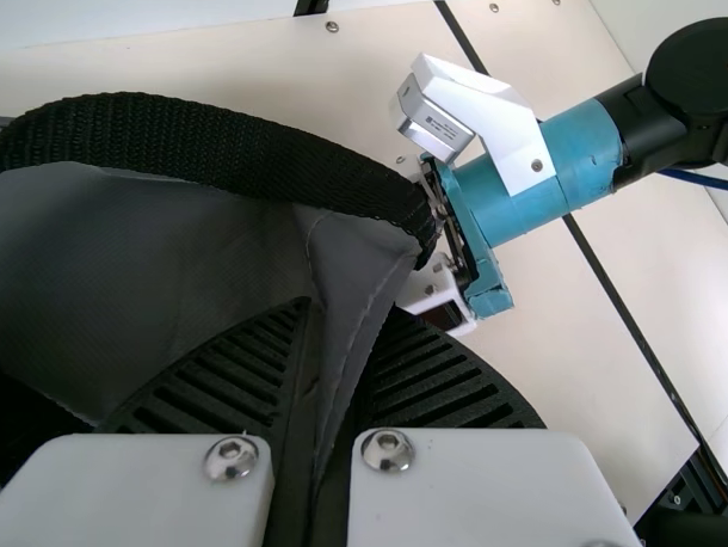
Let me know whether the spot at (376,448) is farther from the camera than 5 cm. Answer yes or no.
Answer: Yes
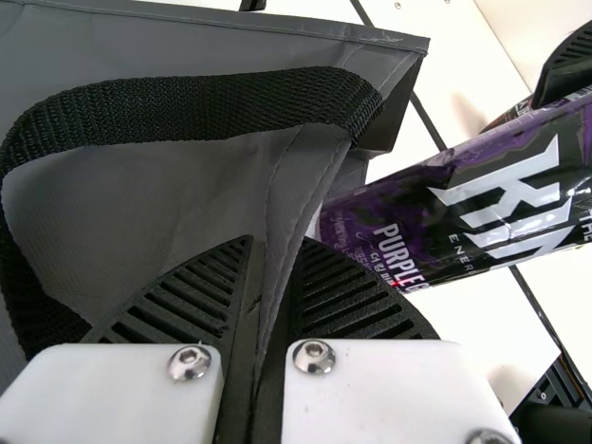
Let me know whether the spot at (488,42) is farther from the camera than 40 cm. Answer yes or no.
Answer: Yes
